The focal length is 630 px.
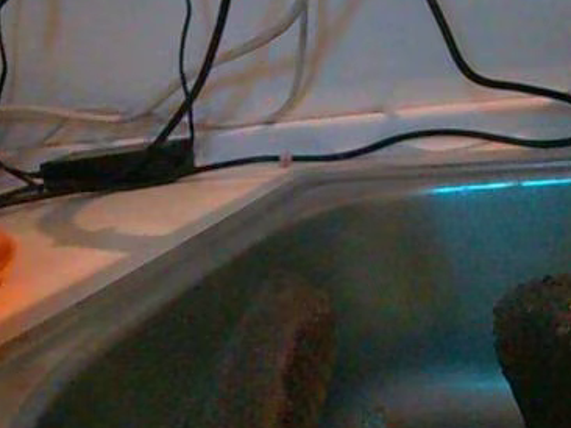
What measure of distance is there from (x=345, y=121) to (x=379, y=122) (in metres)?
0.03

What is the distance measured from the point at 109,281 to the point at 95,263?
0.04 meters

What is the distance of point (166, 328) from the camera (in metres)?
0.32

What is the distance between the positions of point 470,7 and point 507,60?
0.163 ft

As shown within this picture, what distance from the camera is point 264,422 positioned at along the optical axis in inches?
2.53

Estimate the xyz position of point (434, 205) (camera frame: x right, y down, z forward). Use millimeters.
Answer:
(108, -6, 451)

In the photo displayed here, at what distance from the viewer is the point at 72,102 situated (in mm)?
690

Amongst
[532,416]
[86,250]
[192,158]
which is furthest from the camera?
[192,158]

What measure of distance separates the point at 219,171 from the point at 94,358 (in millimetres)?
348

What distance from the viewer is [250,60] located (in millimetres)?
589

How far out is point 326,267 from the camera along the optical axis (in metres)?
0.44

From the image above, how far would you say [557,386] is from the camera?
76 millimetres

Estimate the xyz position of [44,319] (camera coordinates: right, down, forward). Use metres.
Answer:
(-0.115, 0.051, 0.317)

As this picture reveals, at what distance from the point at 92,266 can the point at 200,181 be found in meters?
0.21

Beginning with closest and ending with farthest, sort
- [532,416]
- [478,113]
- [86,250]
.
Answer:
[532,416] → [86,250] → [478,113]

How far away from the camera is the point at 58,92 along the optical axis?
0.69 m

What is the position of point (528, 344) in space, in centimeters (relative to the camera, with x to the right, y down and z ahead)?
(3.5, 1.9, 8.7)

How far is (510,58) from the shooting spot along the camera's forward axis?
19.09 inches

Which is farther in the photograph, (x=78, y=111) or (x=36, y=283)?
(x=78, y=111)

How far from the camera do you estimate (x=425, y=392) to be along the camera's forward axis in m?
0.46

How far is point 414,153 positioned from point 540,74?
119 millimetres

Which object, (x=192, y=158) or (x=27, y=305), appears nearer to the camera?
(x=27, y=305)

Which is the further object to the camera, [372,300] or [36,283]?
[372,300]
